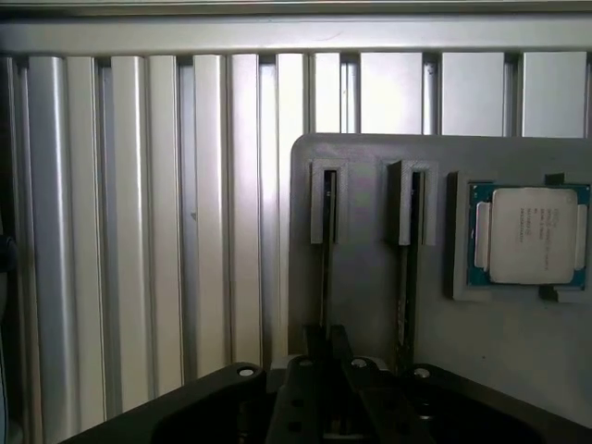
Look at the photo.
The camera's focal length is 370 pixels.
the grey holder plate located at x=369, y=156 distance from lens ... 16.6 centimetres.
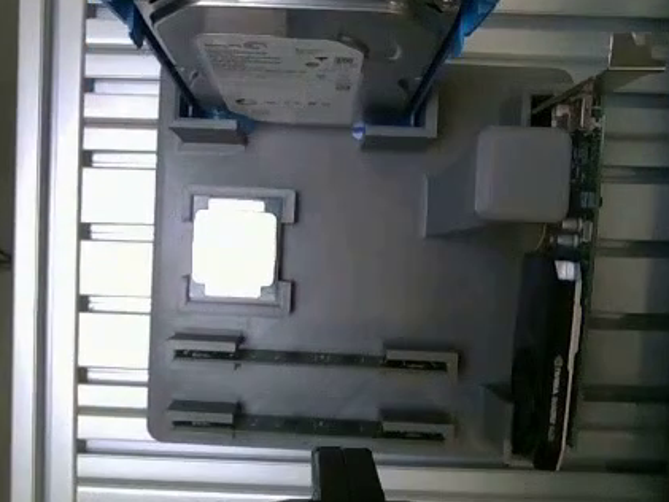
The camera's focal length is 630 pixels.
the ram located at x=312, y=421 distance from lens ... 32.8 centimetres.
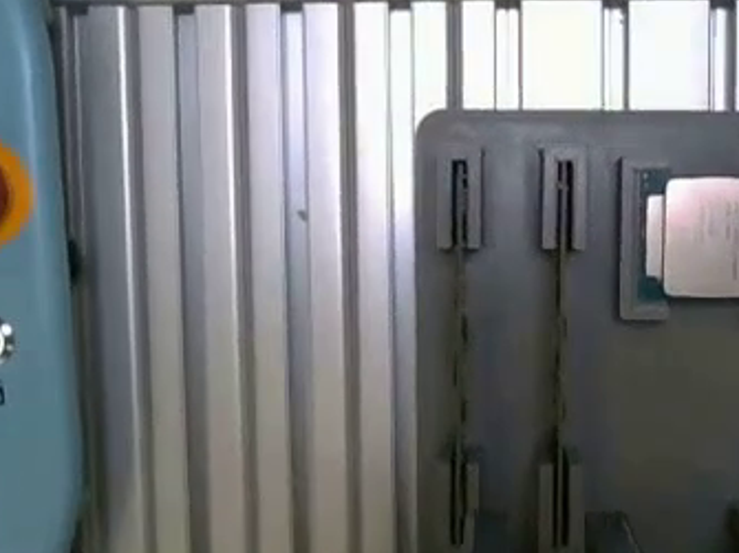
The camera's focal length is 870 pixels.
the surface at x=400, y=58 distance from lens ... 32.8 centimetres.
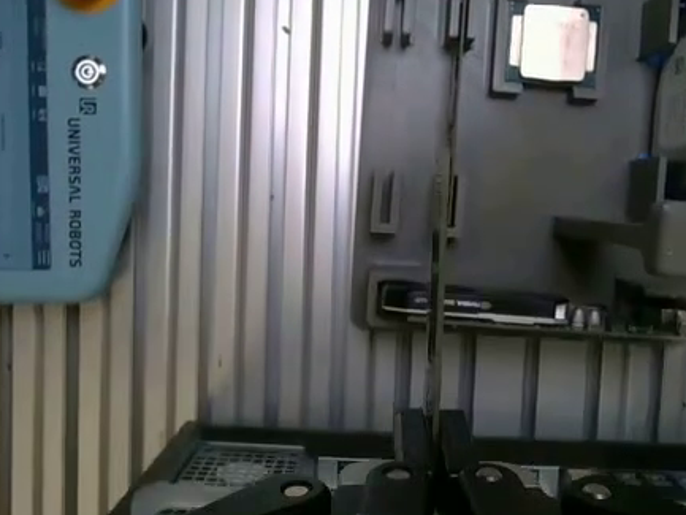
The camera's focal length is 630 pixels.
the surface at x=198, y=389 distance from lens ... 38.3 centimetres.
